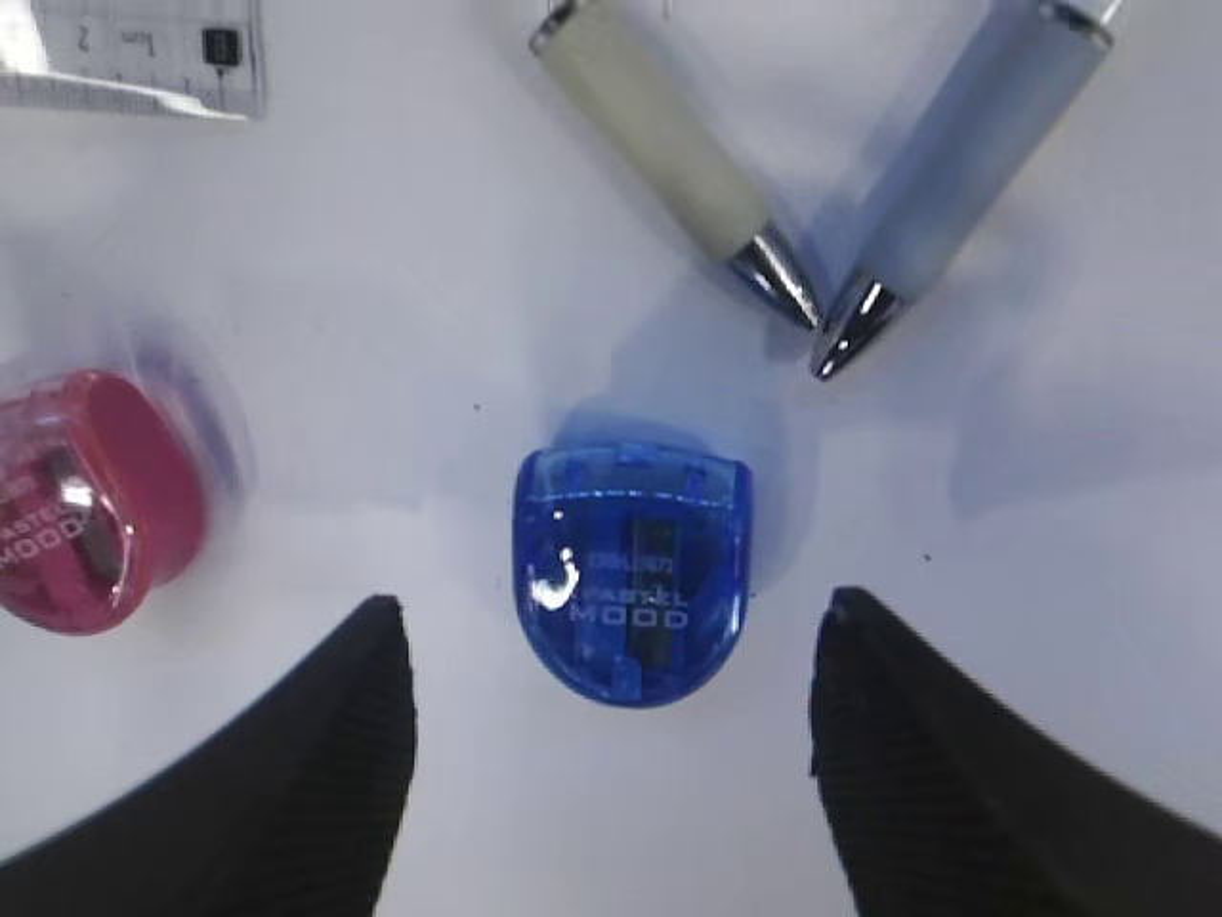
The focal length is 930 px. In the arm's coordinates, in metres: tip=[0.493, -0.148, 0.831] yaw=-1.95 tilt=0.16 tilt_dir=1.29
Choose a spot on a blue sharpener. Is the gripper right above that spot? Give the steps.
Blue sharpener: pixel (632, 572)
Going straight down, the gripper lands at: (624, 538)
Error right in the picture ≈ 0.002 m
Error up in the picture ≈ -0.005 m
Picture right, in the arm's axes = (cos(yaw), sin(yaw)) = (cos(-1.95), sin(-1.95)) = (-0.370, -0.929)
Picture up, in the arm's axes = (-sin(yaw), cos(yaw)) = (0.929, -0.370)
Move = error right · picture right + error up · picture up = 0.002 · (-0.370, -0.929) + (-0.005) · (0.929, -0.370) = (-0.005, 0.000) m
Goal = tip + move = (0.493, -0.148) + (-0.005, 0.000) = (0.488, -0.148) m
Distance to move = √((-0.005)² + 0.000²) = 0.005 m
Lined up (within 0.02 m)? 0.005 < 0.02, so yes
